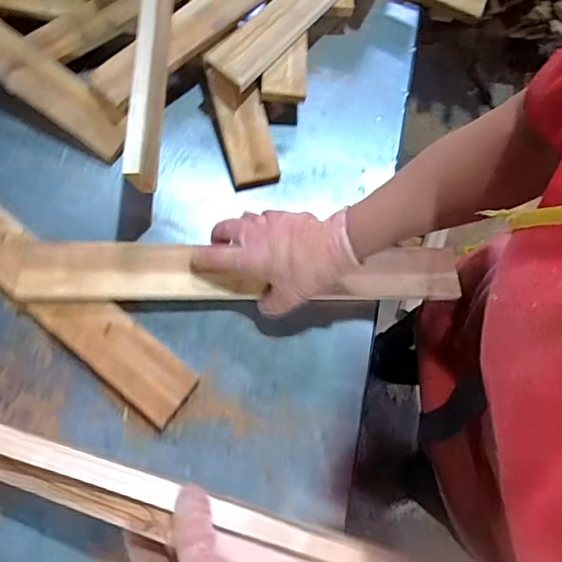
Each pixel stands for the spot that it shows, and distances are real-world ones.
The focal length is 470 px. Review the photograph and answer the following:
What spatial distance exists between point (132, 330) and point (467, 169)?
0.382 m

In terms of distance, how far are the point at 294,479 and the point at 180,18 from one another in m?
0.569

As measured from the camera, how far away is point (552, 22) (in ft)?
4.352

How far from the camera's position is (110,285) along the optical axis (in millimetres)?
528

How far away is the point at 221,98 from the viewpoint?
0.592 m

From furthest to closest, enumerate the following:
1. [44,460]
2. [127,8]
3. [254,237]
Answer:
[127,8] → [254,237] → [44,460]

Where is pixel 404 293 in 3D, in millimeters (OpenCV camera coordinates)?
(142, 8, 573)

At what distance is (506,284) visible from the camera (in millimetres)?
270

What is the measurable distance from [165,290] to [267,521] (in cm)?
23.7

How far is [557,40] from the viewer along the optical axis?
1.391 metres

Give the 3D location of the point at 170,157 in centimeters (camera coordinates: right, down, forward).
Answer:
(-14.8, -16.7, 60.5)

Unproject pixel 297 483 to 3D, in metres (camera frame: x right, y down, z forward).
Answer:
(0.015, 0.198, 0.541)

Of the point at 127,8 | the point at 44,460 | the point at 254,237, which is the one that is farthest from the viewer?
the point at 127,8

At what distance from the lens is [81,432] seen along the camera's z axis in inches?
20.45

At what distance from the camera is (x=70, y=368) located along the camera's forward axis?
0.533 meters

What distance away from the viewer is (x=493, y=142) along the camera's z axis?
1.262 feet

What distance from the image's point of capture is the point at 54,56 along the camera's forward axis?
60.9cm

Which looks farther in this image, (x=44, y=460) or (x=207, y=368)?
(x=207, y=368)

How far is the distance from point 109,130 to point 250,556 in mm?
462

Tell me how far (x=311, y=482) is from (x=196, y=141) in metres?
0.426

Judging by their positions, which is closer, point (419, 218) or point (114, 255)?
point (419, 218)

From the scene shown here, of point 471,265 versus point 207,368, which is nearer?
point 207,368
